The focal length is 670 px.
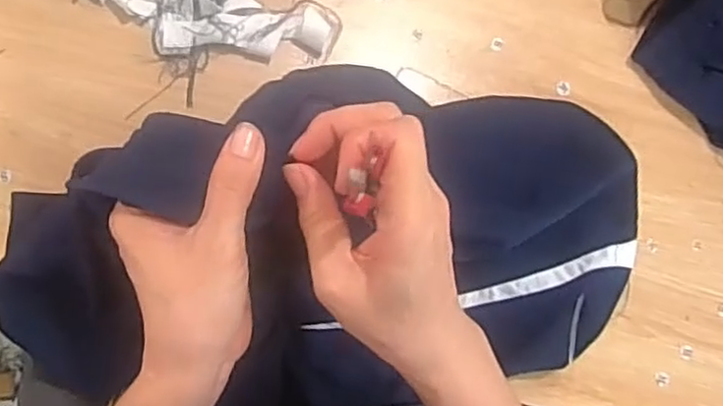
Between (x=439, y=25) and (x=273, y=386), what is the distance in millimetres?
319

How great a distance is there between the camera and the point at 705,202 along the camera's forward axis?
0.597 meters

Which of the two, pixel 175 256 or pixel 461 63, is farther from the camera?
pixel 461 63

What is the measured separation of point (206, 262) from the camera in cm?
28.9

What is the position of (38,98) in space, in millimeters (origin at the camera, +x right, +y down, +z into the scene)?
(-247, -80, 500)

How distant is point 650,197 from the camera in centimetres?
58.9

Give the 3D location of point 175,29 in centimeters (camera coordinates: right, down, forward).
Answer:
(-14.3, -13.2, 50.9)

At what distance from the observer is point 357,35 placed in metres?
0.552

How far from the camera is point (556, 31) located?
23.03 inches

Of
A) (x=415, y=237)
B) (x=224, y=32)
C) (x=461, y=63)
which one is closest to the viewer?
(x=415, y=237)

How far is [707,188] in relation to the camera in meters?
0.599

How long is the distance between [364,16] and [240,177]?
0.986 ft

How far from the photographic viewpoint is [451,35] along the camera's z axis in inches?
22.41

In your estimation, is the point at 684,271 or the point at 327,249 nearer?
the point at 327,249

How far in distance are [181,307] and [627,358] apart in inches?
15.89

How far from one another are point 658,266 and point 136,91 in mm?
443

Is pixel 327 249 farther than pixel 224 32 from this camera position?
No

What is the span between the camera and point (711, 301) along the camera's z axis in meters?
0.581

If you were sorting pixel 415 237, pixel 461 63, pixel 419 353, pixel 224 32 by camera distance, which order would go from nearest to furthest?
pixel 415 237, pixel 419 353, pixel 224 32, pixel 461 63

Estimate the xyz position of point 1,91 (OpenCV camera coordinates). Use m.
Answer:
(-0.274, -0.085, 0.494)

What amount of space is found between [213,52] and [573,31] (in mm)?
299

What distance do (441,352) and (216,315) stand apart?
0.103 metres

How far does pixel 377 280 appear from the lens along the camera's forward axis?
28.6cm
